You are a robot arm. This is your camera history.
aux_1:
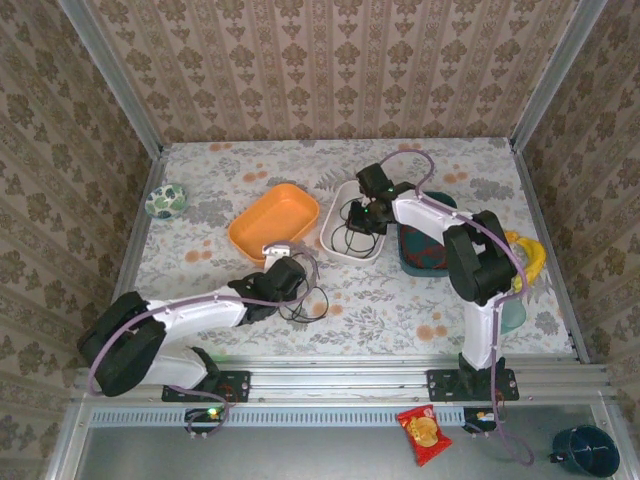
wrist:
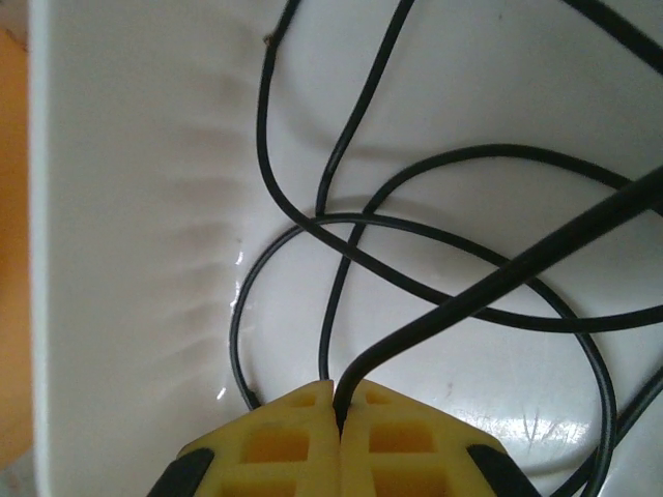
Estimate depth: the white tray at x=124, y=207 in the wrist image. The z-distance from the camera to the white tray at x=124, y=207 in the wrist image is 10.3 cm.
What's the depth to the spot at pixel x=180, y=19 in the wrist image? Looking through the camera, the spot at pixel x=180, y=19 in the wrist image is about 9.7 cm away.
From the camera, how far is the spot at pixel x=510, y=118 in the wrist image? The camera sees the spot at pixel x=510, y=118 in the wrist image at a depth of 10.3 cm.
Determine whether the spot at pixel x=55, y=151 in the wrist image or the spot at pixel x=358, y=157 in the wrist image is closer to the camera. When the spot at pixel x=55, y=151 in the wrist image and the spot at pixel x=358, y=157 in the wrist image are compared by distance to the camera, the closer is the spot at pixel x=55, y=151 in the wrist image.
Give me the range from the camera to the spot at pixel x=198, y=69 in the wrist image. The camera depth at the spot at pixel x=198, y=69 in the wrist image is 10.6 cm.
